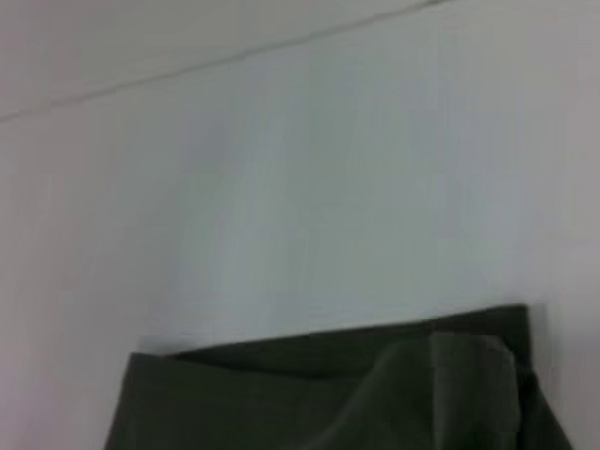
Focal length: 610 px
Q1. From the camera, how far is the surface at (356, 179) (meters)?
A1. 0.337

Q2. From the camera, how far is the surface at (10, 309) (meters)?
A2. 0.464

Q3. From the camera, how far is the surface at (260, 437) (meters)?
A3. 0.302

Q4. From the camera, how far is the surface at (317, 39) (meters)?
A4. 0.395

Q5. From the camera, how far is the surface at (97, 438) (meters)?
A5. 0.367

